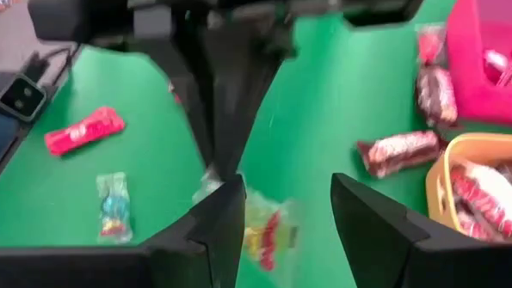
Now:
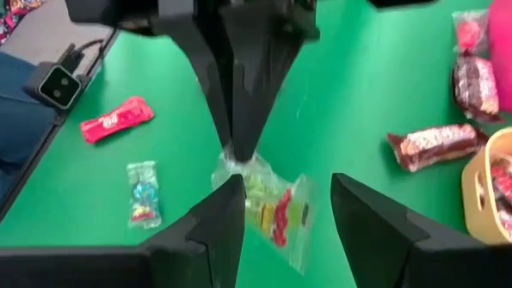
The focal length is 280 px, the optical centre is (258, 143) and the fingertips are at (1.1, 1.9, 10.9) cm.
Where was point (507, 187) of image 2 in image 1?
[465, 191]
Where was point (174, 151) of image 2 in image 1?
[147, 163]
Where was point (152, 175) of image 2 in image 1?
[123, 188]
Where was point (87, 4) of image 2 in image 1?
[56, 22]
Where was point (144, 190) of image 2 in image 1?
[114, 203]
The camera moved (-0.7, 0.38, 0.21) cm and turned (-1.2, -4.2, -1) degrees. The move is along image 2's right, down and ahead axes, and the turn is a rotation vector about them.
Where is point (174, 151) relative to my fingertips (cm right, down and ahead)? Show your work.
Same point in image 1: (147, 163)
Lens distortion: small
Corrected for the turn = (147, 163) rotated by (1.2, 4.2, 1) degrees = (170, 155)
Disparity in x = 170 - 174 = -4 px, too small to triangulate
Depth: about 33.0 cm
Right of the camera = (x - centre x) * depth / focal length = (174 - 258) * 33.0 / 280 = -9.9 cm
Down from the camera = (y - centre y) * depth / focal length = (151 - 143) * 33.0 / 280 = 0.9 cm
From the fingertips = (right, down, depth) - fingertips = (-9.9, 0.9, 33.0) - (1.1, 1.9, 10.9) = (-11.0, -1.0, 22.1) cm
Would closing now pinch that exact spot? no
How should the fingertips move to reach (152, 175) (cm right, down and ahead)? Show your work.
Same point in image 1: (123, 188)
Lens distortion: small
Corrected for the turn = (123, 188) rotated by (1.2, 4.2, 1) degrees = (147, 179)
Disparity in x = 147 - 152 = -5 px, too small to triangulate
Depth: about 31.3 cm
Right of the camera = (x - centre x) * depth / focal length = (152 - 258) * 31.3 / 280 = -11.8 cm
Down from the camera = (y - centre y) * depth / focal length = (175 - 143) * 31.3 / 280 = 3.6 cm
From the fingertips = (right, down, depth) - fingertips = (-11.8, 3.6, 31.3) - (1.1, 1.9, 10.9) = (-12.9, 1.7, 20.4) cm
Would closing now pinch that exact spot? no
